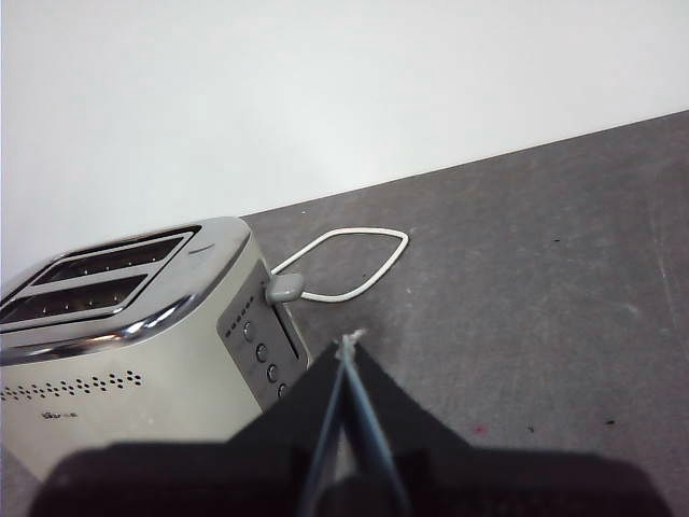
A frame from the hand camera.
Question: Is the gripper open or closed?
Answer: It looks closed

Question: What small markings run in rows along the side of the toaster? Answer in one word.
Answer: Dots

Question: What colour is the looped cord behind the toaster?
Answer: The looped cord is white.

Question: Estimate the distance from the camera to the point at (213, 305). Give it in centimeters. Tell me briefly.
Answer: Depth: 31.5 cm.

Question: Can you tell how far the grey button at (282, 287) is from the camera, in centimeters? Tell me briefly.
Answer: It's roughly 36.8 cm from the lens.

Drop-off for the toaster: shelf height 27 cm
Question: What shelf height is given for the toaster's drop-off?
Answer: The shelf height given is 27 cm.

